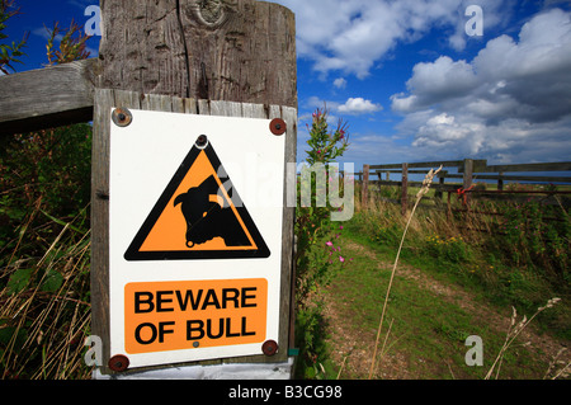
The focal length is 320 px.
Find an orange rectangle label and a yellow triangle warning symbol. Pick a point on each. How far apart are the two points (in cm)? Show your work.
Orange rectangle label: pixel (194, 314), depth ≈ 36.6 cm
Yellow triangle warning symbol: pixel (198, 216), depth ≈ 36.5 cm
Offset across the image ≈ 11.2 cm
Depth offset = 36.6 − 36.5 = 0.1 cm
Total distance = √(offset across the image² + depth offset²) = √(11.2² + 0.1²) = 11.2 cm
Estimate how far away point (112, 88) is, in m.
0.368
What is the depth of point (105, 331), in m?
0.359
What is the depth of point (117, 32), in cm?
36.2
